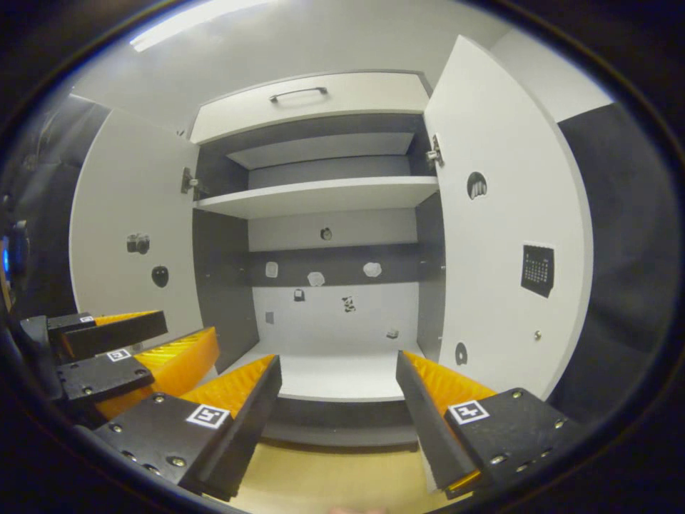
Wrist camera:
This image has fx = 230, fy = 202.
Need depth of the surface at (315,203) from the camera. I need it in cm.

47.9

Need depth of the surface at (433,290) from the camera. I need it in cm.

48.4

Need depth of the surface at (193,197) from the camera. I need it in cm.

38.4

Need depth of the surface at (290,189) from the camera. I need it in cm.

35.9

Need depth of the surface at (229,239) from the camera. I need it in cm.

53.9

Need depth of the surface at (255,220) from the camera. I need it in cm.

64.2

